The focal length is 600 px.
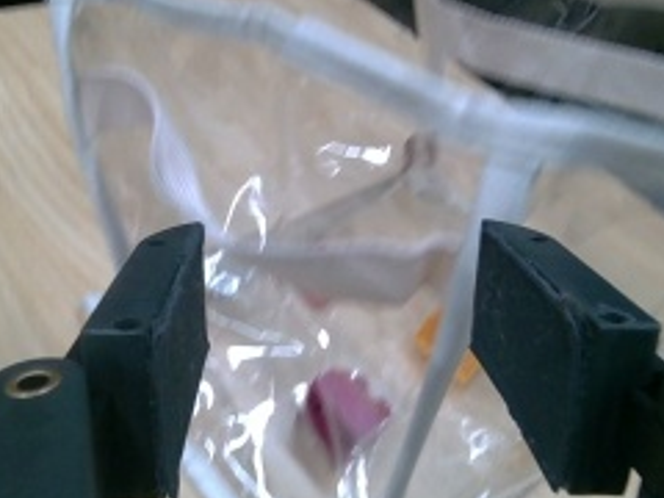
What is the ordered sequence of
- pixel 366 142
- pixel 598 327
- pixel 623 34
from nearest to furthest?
pixel 598 327 → pixel 623 34 → pixel 366 142

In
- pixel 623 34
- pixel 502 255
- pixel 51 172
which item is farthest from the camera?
pixel 51 172

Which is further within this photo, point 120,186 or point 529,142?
point 120,186

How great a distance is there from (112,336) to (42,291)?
10.46 inches

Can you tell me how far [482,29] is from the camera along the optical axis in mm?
271

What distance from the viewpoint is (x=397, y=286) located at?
0.16 m

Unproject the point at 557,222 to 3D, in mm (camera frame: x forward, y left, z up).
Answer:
(425, -155, 19)

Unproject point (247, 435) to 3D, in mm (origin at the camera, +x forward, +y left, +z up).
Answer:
(276, 39, -85)

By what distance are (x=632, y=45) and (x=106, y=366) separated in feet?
0.90

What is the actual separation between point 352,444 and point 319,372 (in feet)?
0.13

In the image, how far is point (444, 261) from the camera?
0.472ft

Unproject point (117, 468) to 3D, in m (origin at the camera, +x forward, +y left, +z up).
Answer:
(0.073, 0.026, -0.027)

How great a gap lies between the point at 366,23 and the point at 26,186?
365mm

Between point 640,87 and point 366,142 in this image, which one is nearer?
point 640,87

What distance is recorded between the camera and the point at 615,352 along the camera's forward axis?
72 mm

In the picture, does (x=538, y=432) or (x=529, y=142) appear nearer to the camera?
(x=538, y=432)

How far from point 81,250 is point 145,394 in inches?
11.08

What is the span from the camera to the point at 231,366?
29.8cm

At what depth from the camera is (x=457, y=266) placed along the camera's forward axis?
10.7 centimetres

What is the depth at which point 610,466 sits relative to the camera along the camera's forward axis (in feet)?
0.25

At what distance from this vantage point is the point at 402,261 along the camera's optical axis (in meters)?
0.15

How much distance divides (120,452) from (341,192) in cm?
33.6

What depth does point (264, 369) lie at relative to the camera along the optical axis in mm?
301
